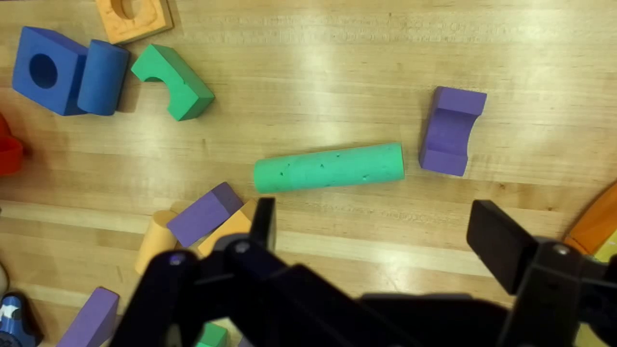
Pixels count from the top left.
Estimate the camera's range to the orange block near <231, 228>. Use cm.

39.2 centimetres

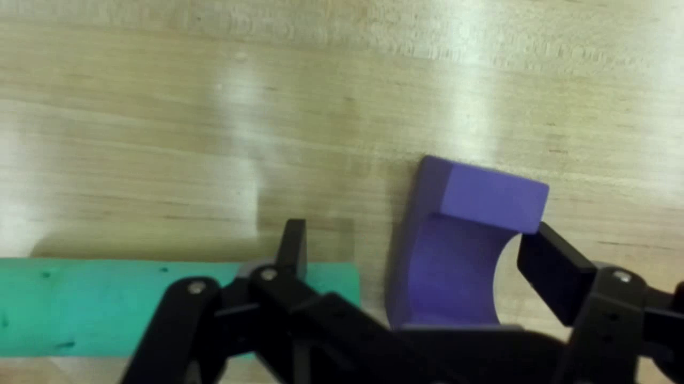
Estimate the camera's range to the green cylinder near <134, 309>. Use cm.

14.7 centimetres

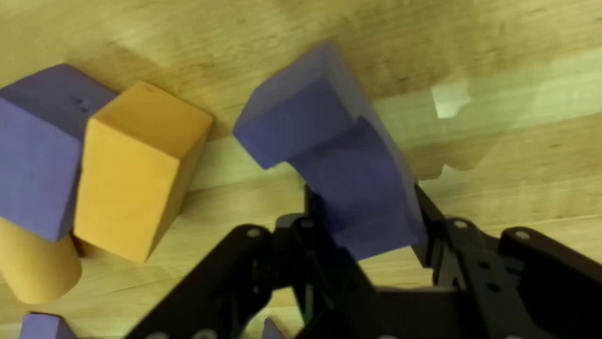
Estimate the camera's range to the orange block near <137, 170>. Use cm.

13.9 centimetres

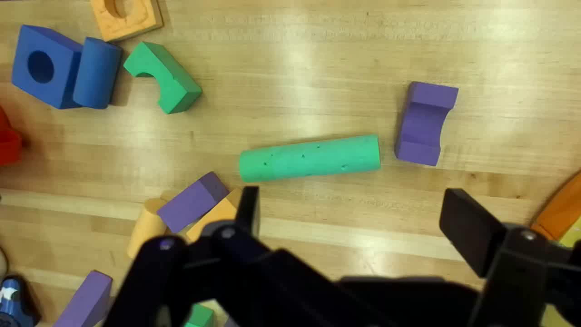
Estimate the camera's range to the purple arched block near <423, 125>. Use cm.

33.0 centimetres

